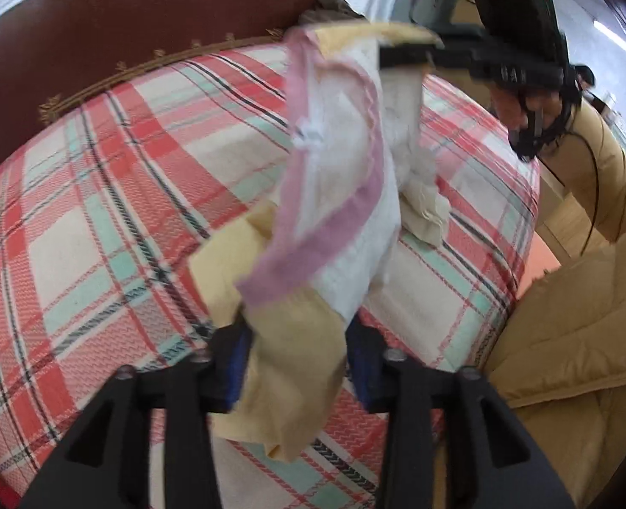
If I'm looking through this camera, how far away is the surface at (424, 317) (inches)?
7.3in
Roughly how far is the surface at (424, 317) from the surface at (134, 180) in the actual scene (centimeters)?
28.1cm
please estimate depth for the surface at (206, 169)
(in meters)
0.219m
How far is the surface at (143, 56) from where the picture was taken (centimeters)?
27.1cm
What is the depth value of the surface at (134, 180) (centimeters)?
20.0cm
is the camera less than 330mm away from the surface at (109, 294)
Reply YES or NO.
YES
